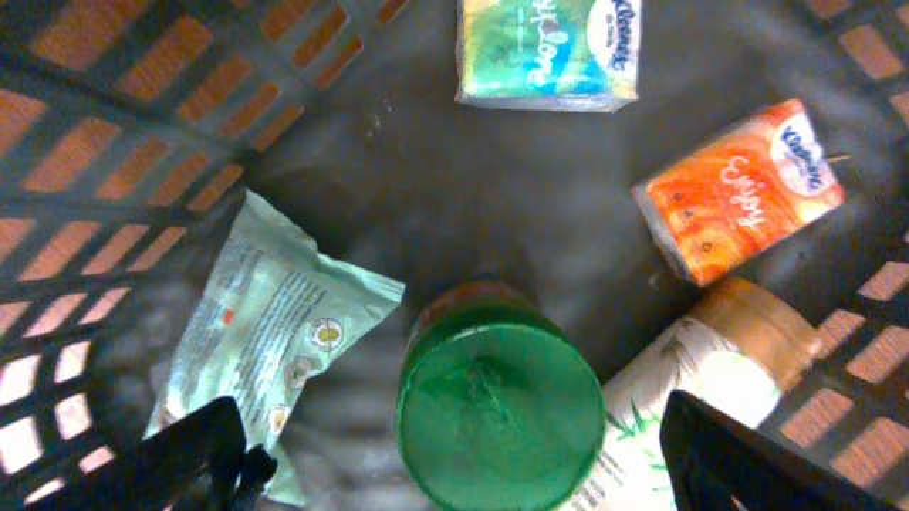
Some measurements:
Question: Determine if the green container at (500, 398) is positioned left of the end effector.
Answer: no

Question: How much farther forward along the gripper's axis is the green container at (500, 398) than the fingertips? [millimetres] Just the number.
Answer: 38

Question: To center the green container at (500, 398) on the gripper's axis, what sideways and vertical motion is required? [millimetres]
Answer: right by 14, down by 30

